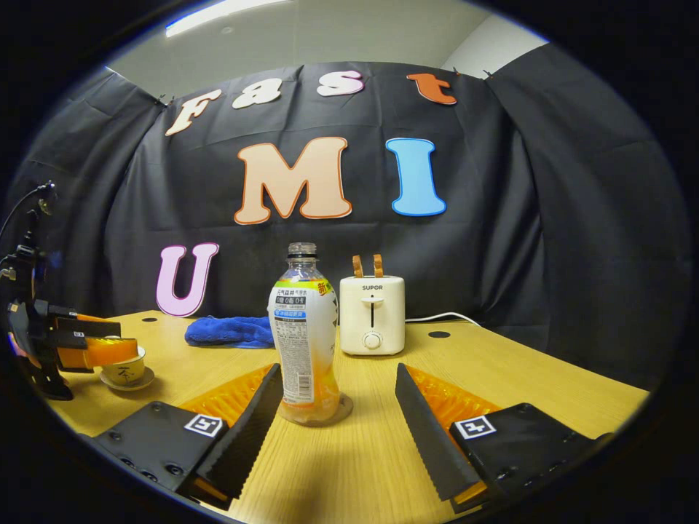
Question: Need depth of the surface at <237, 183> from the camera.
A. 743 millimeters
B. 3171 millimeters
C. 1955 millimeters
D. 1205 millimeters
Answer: A.

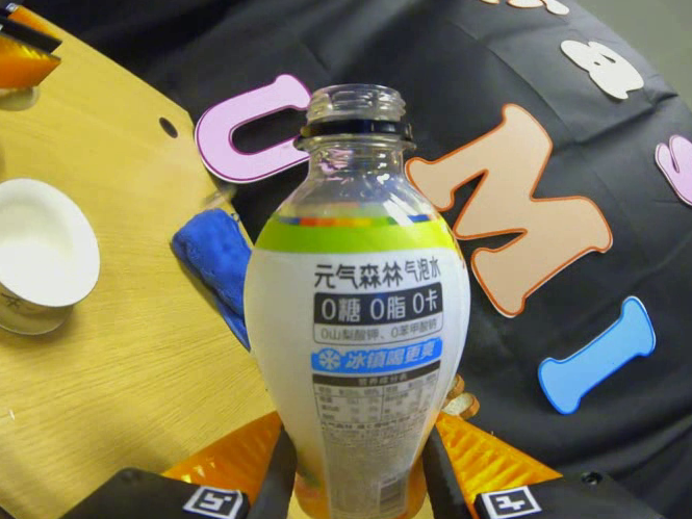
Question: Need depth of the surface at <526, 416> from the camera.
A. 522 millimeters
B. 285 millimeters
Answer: A.

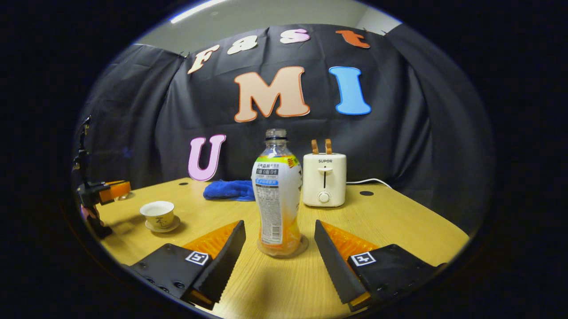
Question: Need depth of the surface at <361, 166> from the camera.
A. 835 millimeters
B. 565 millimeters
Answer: B.

